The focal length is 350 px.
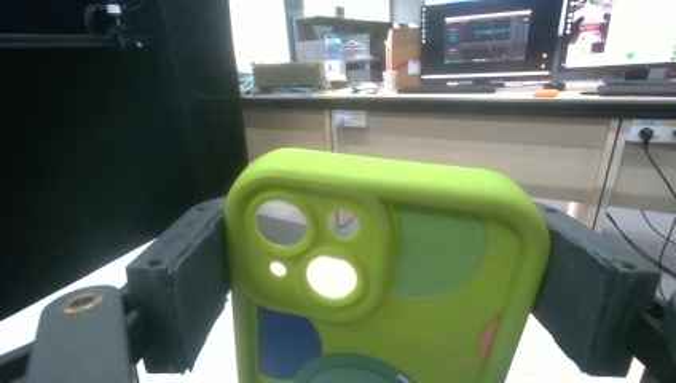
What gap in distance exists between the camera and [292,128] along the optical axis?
6.199 feet

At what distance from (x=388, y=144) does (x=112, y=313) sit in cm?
167.3

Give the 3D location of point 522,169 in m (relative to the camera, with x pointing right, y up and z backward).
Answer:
(0.782, 0.093, -1.467)

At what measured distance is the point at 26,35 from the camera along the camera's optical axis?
3.300ft

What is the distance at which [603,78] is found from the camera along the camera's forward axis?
149.5 cm

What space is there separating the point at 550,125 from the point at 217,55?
1329 millimetres

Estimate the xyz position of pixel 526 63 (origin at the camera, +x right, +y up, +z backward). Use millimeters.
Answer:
(893, 609, -1627)

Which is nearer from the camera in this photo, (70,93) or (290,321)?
(290,321)

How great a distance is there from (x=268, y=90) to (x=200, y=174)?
641mm

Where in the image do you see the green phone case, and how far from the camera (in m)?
[383,280], 0.086 m

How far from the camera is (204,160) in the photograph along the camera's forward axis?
1546mm

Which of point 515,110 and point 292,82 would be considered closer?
point 515,110

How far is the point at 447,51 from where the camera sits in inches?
68.81

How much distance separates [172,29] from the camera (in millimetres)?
1334

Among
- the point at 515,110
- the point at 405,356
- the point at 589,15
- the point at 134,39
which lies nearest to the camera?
the point at 405,356

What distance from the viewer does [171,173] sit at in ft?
4.977

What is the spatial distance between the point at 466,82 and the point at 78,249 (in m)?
1.817

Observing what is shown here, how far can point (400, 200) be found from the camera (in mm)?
80
